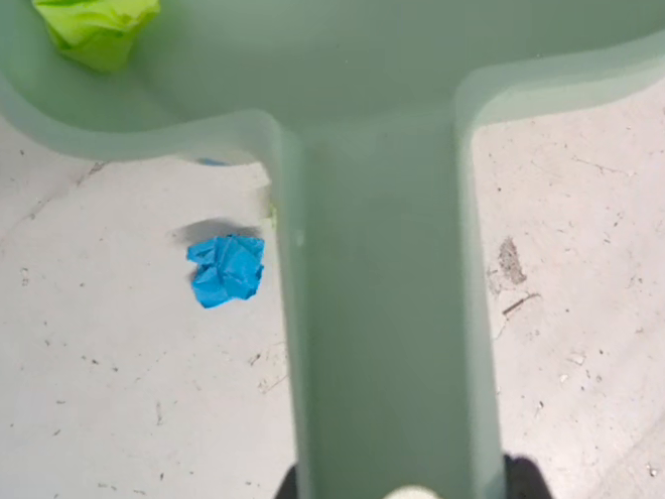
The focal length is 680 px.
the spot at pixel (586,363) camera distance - 11.7 in
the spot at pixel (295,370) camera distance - 3.3 in
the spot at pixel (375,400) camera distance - 3.2 in
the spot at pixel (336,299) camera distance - 3.3 in
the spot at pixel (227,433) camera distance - 11.2 in
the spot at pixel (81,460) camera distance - 11.1 in
